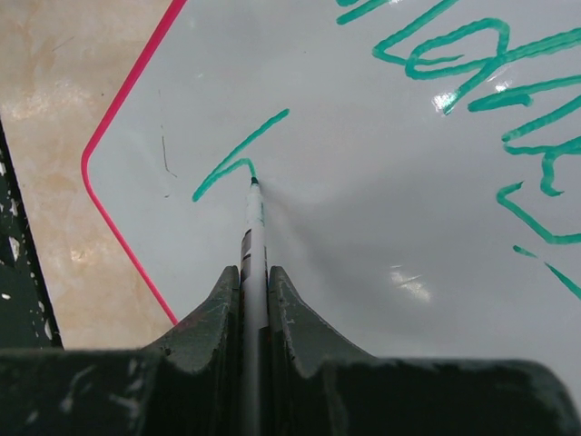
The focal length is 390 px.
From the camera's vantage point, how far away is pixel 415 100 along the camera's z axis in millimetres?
137

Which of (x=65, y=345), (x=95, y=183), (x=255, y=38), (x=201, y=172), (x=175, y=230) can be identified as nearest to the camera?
(x=255, y=38)

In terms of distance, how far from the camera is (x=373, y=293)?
0.173 metres

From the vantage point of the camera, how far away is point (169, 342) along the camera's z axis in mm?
74

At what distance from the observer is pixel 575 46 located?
4.43 inches

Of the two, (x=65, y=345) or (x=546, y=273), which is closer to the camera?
(x=546, y=273)

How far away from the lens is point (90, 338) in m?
0.281

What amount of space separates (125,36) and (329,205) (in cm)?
23.4

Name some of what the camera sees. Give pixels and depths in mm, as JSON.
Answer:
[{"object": "short teal stroke", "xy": [233, 167], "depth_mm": 190}, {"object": "thin marker", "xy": [253, 228], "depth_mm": 155}]

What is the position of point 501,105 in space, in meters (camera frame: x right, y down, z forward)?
(0.066, -0.035, 0.126)

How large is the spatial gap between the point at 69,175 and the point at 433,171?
0.261m

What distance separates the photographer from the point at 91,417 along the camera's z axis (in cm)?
2.9

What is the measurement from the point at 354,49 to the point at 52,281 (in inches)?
10.46

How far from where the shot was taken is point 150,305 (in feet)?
0.943

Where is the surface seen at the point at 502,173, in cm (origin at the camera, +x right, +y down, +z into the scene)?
(6.9, -1.5, 13.2)

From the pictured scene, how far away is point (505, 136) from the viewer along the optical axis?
0.420 ft

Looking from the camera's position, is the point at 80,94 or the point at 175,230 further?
the point at 80,94

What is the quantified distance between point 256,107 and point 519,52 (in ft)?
0.322
